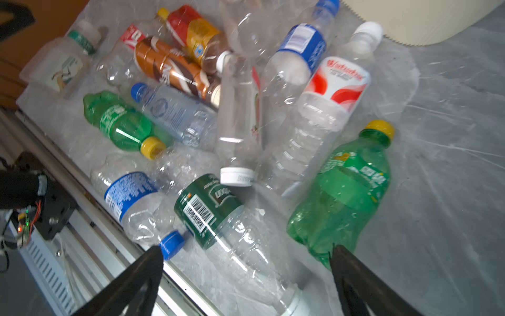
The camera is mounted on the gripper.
left/right + up/down from the gripper's centerline to the Wahaha bottle @ column 313, row 125
A) 7.4 centimetres left / 2.6 centimetres down
B) 7.4 centimetres left / 2.6 centimetres up
C) 7.4 centimetres right / 2.6 centimetres down
D) 7.4 centimetres right / 2.6 centimetres up
D
left/right + up/down from the gripper's centerline to the red-and-white label @ column 132, row 36
A) 18.6 centimetres right / 11.7 centimetres up
B) 18.6 centimetres left / 11.7 centimetres down
C) 18.6 centimetres right / 11.7 centimetres down
D) 18.6 centimetres left / 11.7 centimetres up
D
Robot, how far are your fingertips from the green bottle @ column 328, row 221?
A) 10.2 centimetres
B) 21.4 centimetres
A
Would a 20 centimetres advance of the TCP along its approach vector fall short of the red-and-white label @ column 132, row 36?
A) Yes
B) No
A
How far forward must the end effector still travel before its fingertips come level with the Wahaha bottle @ column 313, row 125?
A) 6.6 centimetres
B) 3.5 centimetres
C) 1.9 centimetres
D) 12.2 centimetres
D
